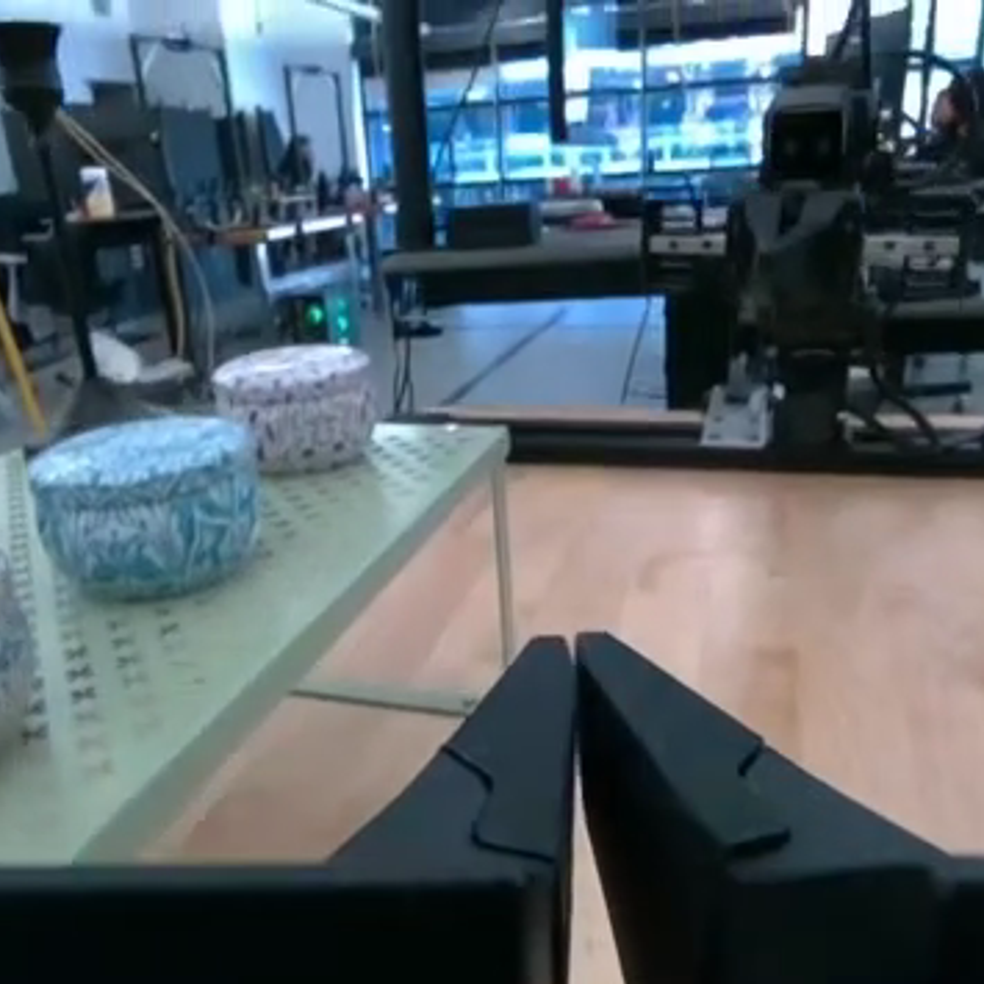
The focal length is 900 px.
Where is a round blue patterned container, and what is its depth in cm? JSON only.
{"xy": [148, 494], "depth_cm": 23.1}
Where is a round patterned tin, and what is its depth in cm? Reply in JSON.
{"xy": [295, 389], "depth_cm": 32.6}
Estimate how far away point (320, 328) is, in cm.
463.4
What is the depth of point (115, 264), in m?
4.632
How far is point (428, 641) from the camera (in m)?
0.491
